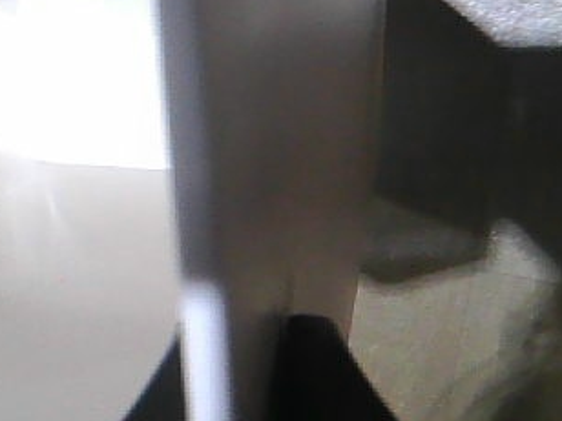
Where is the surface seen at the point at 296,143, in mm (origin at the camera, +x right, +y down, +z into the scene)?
(3, -11, 147)

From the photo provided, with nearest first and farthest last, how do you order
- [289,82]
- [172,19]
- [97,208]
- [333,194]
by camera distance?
[172,19] → [289,82] → [333,194] → [97,208]

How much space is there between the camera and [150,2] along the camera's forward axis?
0.604 metres

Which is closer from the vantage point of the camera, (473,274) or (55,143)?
(55,143)

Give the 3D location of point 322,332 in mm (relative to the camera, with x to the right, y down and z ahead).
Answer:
(5, 16, 117)

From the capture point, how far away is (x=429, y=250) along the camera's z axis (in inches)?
29.72

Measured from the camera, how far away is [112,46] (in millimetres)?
581

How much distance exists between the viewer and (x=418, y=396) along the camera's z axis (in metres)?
0.780

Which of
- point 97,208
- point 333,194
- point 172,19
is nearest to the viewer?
point 172,19

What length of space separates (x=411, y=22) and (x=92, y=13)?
0.907 ft

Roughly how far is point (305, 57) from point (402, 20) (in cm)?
58.7

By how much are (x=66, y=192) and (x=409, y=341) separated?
0.358 m

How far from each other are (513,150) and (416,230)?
102 millimetres

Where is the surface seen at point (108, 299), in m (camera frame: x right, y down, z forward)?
(-0.077, 0.040, 0.404)

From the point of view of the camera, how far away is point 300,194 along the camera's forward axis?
0.507ft

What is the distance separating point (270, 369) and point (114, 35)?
0.509m

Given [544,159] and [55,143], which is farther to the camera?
[544,159]

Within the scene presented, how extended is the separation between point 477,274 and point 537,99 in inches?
5.94

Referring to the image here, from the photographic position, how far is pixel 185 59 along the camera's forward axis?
84 millimetres

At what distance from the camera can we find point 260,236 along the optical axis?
0.378 feet

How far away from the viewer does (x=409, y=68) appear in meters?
0.729

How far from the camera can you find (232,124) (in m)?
0.100

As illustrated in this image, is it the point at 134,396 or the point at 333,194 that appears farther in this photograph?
the point at 134,396
